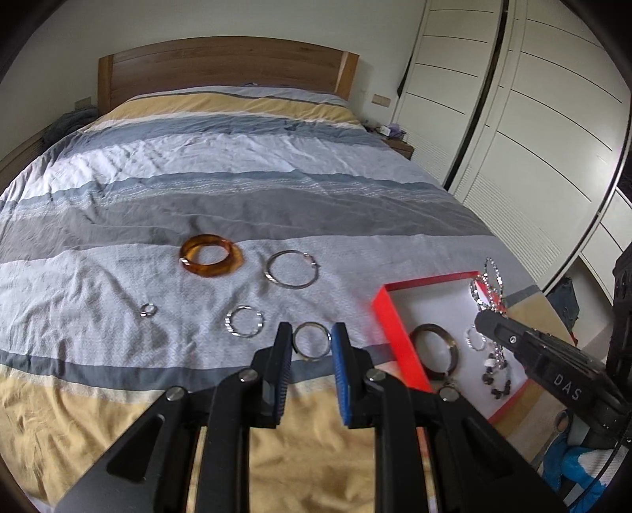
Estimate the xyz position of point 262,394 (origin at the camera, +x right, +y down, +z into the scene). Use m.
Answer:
(-0.016, 0.042, 0.070)

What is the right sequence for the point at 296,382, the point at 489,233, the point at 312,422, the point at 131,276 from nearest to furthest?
the point at 312,422
the point at 296,382
the point at 131,276
the point at 489,233

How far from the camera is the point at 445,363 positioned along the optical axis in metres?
0.251

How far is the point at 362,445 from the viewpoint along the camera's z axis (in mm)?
174

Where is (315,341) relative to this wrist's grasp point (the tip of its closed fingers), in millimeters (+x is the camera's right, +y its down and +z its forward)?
(3, 45, 116)

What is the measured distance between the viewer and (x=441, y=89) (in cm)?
118.8

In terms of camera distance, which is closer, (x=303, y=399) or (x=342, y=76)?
(x=303, y=399)

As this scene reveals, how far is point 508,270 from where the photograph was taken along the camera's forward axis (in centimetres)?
43.1

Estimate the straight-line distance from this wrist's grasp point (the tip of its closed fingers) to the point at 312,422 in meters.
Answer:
0.120

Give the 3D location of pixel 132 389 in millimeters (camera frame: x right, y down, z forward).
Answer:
(-168, 116, 157)

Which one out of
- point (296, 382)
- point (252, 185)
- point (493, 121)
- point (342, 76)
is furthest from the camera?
point (342, 76)

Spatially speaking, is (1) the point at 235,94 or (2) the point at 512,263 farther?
(1) the point at 235,94

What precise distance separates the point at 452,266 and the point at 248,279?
342 millimetres

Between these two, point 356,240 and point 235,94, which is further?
point 235,94

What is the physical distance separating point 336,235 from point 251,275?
15.3 centimetres

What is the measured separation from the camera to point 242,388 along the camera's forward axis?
2.61 inches

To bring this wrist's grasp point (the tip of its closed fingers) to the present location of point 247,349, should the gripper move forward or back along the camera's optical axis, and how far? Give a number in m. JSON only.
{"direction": "forward", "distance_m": 0.095}

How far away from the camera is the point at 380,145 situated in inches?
36.88

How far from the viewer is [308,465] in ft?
0.506

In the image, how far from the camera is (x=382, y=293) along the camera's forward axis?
27.1 centimetres

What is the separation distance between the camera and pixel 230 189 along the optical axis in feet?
1.421

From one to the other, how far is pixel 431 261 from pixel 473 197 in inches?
47.06

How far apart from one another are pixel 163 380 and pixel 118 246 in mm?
217

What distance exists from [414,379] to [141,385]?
0.267 m

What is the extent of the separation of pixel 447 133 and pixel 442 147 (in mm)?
112

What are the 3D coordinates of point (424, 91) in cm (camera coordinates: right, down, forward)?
(84.4, -131.9, 134.3)

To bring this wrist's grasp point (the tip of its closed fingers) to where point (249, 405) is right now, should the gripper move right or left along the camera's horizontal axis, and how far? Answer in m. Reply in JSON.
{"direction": "left", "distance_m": 0.019}
